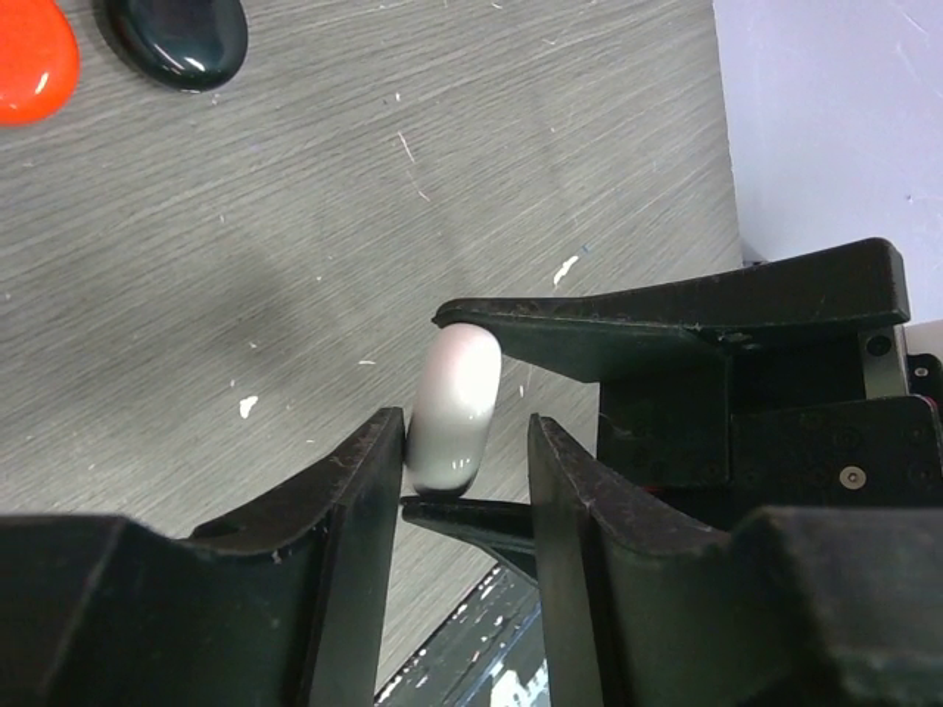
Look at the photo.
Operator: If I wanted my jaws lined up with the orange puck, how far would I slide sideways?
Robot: left: 134 millimeters
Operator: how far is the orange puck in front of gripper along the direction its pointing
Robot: 107 millimeters
